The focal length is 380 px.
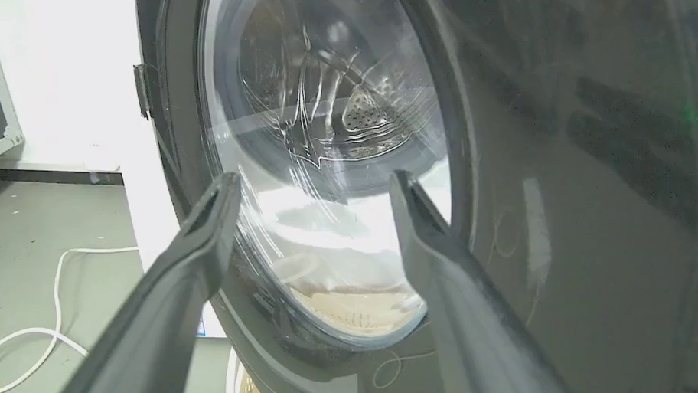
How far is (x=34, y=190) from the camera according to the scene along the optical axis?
1063mm

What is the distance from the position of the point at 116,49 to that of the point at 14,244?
30.69 inches

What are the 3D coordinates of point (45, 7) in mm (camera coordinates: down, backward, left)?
(-469, -826, 758)

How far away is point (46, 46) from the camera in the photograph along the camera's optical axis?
34.56 inches

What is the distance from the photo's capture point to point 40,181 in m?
1.10

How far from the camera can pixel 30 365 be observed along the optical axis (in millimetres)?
607

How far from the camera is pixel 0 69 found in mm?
893

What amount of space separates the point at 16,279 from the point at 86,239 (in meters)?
0.16

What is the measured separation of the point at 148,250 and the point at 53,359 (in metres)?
0.30

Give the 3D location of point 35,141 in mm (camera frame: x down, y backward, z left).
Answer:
(-159, -1023, 930)

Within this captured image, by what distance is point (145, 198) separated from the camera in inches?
19.50

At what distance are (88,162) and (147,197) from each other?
0.76 meters

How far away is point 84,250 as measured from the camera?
852 millimetres

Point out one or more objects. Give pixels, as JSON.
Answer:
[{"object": "door", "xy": [602, 162]}]

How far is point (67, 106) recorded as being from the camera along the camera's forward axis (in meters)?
0.97
